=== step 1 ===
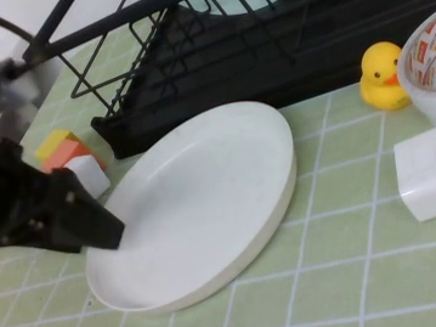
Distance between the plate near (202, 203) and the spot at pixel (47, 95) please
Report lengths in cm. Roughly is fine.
40
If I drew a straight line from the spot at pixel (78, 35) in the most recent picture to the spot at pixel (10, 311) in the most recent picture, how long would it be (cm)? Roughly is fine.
23
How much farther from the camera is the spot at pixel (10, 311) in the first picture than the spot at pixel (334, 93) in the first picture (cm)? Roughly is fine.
8
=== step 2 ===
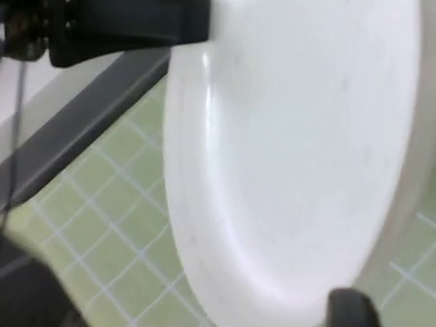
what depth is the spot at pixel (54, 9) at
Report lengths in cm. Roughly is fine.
33
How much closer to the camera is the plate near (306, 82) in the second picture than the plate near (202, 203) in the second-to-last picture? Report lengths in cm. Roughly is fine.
26
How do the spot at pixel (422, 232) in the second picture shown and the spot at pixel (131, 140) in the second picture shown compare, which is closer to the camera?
spot at pixel (422, 232) in the second picture shown
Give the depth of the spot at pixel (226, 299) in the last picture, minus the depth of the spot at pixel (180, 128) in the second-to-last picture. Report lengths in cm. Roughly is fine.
-30
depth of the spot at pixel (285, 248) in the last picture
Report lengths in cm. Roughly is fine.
30
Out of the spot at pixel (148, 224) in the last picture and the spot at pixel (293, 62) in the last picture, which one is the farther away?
spot at pixel (148, 224) in the last picture
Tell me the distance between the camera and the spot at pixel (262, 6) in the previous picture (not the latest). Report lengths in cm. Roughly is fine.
66
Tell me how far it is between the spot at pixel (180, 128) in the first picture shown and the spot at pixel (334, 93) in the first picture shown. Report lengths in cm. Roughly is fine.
14
